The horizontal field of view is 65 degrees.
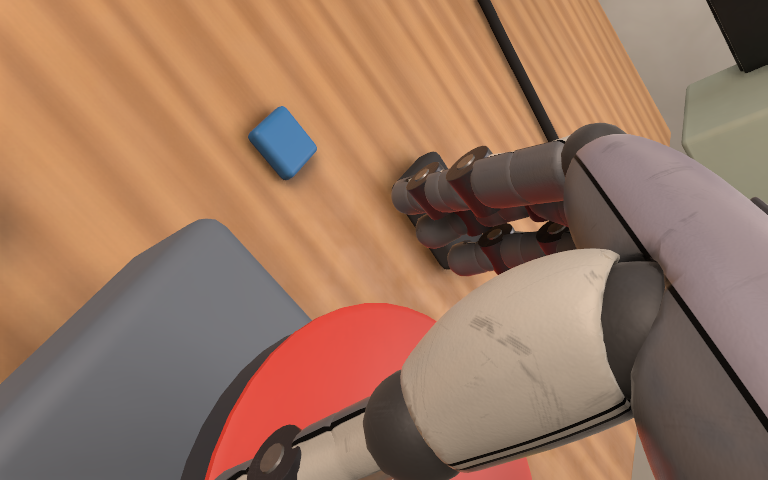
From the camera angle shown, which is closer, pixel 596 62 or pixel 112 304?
pixel 112 304

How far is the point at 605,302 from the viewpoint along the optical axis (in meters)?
0.078

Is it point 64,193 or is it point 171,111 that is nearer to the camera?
point 64,193

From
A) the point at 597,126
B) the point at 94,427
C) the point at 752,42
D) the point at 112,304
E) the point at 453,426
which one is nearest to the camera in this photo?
the point at 453,426

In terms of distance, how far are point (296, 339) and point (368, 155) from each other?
1.249ft

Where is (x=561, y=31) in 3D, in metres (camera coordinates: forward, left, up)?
(1.010, -0.298, 0.350)

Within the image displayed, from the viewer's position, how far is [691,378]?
64 mm

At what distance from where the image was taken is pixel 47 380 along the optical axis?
207mm

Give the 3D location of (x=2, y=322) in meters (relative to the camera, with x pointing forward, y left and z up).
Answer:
(0.304, 0.193, -0.042)

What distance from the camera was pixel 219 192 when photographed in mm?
421

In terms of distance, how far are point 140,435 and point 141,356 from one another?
0.029 meters

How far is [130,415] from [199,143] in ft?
0.800

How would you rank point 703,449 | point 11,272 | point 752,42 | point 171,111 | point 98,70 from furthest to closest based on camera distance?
point 752,42 → point 171,111 → point 98,70 → point 11,272 → point 703,449

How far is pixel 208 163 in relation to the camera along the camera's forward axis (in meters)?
0.422

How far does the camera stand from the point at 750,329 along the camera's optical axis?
63mm

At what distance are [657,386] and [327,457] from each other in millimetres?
58

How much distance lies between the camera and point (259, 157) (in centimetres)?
45.7

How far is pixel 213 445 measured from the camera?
16.7cm

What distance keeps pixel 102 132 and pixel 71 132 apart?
19 millimetres

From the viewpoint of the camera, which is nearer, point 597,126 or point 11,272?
point 597,126

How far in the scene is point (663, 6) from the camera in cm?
213.5

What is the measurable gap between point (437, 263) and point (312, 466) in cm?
47.9

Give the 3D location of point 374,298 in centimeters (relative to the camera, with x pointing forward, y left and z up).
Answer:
(50.2, 0.8, -4.9)
